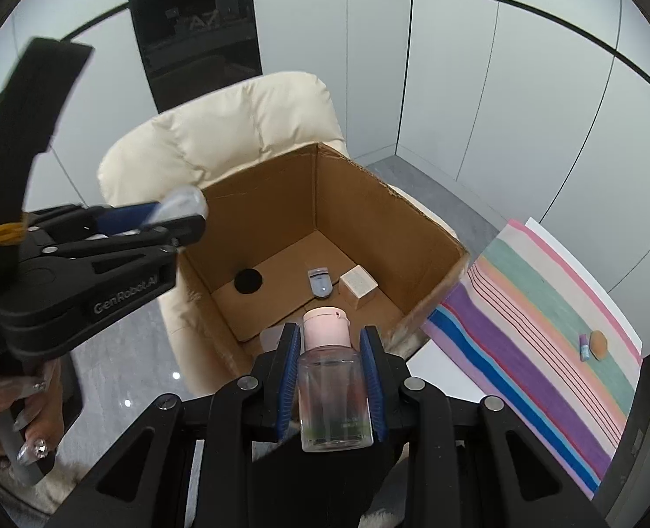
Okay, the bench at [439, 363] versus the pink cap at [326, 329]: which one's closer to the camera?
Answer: The pink cap is closer.
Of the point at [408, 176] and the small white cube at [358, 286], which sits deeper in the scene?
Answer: That would be the point at [408, 176].
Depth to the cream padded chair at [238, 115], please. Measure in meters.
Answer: It's roughly 0.457 m from the lens.
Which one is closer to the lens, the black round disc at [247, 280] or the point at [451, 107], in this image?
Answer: It looks like the black round disc at [247, 280] is nearer.
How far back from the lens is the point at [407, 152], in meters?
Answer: The point at [407, 152] sits about 1.378 m away.
